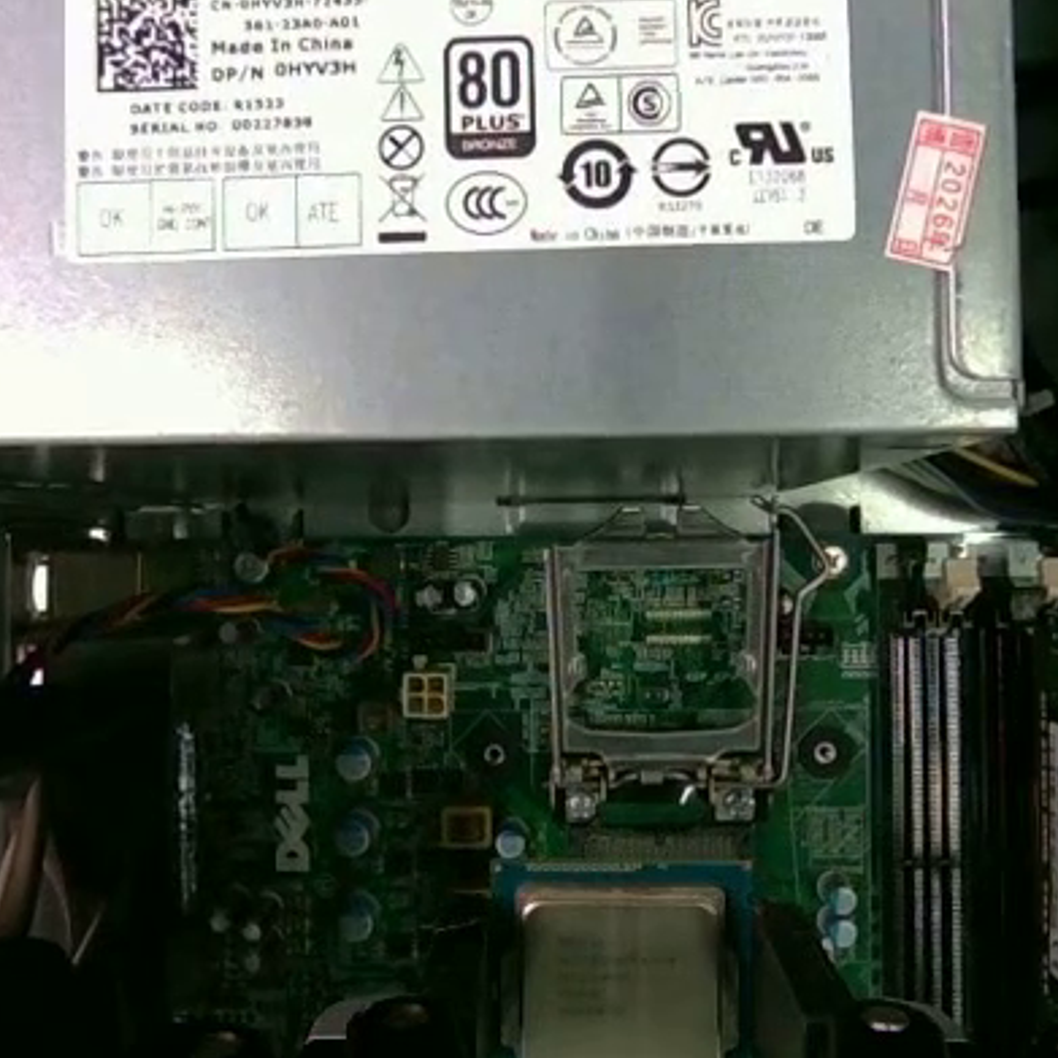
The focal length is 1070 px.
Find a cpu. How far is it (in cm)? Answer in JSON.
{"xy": [623, 999], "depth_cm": 15.1}
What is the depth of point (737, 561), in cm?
24.1
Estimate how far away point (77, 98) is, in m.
0.10
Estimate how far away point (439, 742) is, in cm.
24.4
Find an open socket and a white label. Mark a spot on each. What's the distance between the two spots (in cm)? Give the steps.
Open socket: at (658, 650), depth ~ 24.4 cm
White label: at (428, 85), depth ~ 10.5 cm
Offset in the image plane ~ 8.1 cm
Depth offset = 24.4 - 10.5 = 13.9 cm
Straight-line distance = sqrt(offset in the image plane**2 + depth offset**2) = sqrt(8.1**2 + 13.9**2) = 16.1 cm
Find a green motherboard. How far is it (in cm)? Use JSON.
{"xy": [334, 777], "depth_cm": 24.4}
